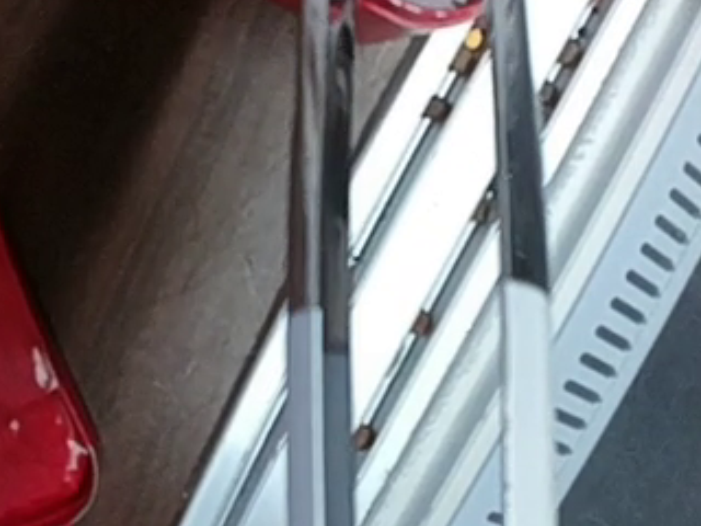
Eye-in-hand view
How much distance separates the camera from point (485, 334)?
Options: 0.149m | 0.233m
0.233m
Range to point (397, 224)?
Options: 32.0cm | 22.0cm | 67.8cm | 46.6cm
22.0cm
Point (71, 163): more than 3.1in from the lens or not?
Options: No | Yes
Yes
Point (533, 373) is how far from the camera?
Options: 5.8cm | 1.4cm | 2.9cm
5.8cm
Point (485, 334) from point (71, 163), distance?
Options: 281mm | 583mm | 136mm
136mm
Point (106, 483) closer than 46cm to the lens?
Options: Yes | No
Yes
